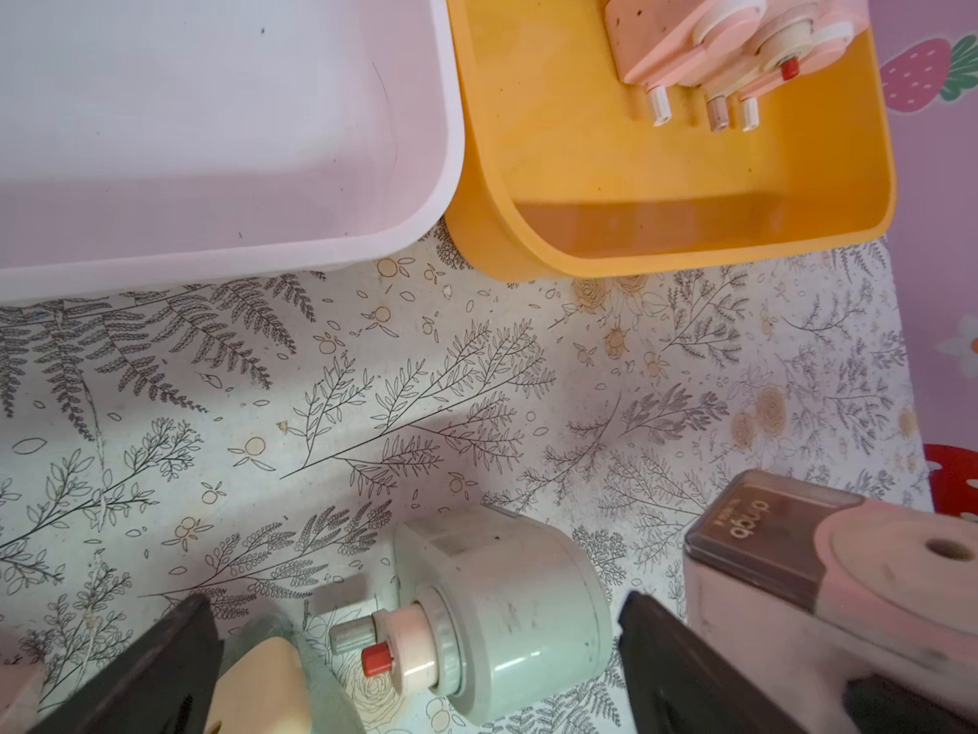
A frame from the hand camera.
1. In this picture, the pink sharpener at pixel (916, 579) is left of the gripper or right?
right
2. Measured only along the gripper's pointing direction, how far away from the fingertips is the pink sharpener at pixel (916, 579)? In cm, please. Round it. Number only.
2
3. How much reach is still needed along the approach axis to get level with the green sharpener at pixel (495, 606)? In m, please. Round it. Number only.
0.03
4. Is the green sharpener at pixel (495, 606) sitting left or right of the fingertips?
right
